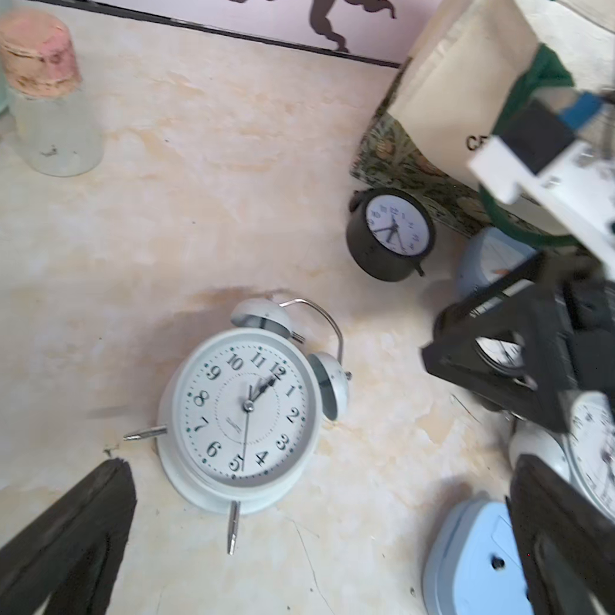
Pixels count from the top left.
Operator: To crop this photo so the small black clock located at <390, 234> stays in but the white alarm clock located at <250, 395> is cut off, which side should I trim from, right or left?
Robot: left
Operator: Which side of the small black clock located at <390, 234> is the inner side, facing the white alarm clock located at <250, 395>, in the image, right or left?
Robot: left
Operator: If y grows downward from the top of the photo, does the white alarm clock located at <250, 395> have a smaller y than the small black clock located at <390, 234>?
Robot: no
Operator: In a re-render with exponential distance fog, which would show weaker contrast, the small black clock located at <390, 234> or the white alarm clock located at <250, 395>?
Robot: the small black clock
